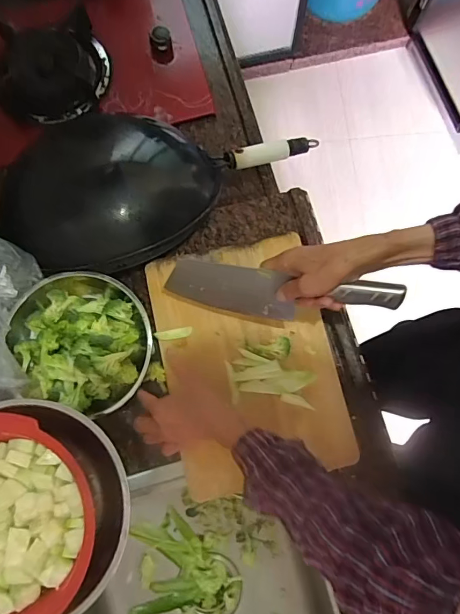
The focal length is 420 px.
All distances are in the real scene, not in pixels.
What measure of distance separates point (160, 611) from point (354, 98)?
5.174ft

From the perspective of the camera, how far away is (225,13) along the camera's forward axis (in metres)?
1.195

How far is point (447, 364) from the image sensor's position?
1.593 feet

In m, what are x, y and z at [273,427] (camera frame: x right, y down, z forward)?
(0.055, 0.153, 0.528)

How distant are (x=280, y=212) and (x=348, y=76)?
3.639 feet

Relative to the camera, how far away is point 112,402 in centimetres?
54.4

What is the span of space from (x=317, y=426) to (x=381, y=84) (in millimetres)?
1377

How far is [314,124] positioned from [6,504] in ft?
4.874

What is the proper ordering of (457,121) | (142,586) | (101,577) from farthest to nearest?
(457,121)
(142,586)
(101,577)

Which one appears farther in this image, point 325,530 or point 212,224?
point 212,224

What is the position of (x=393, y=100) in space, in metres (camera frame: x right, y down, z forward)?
(0.581, -0.731, 1.494)

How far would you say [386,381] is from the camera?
54.2 centimetres

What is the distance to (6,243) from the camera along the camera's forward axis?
52.9cm

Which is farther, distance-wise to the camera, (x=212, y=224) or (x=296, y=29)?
(x=296, y=29)

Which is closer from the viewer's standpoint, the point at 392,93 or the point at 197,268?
the point at 197,268

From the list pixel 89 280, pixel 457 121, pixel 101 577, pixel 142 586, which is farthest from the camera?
pixel 457 121

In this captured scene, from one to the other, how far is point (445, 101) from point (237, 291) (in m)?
1.324

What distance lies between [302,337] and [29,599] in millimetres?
428

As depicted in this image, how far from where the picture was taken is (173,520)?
0.704m

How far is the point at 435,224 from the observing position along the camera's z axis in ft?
1.314

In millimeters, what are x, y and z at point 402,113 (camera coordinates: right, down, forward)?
(621, -695, 1518)

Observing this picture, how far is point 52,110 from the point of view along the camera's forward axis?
2.477ft

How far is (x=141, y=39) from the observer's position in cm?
85.5
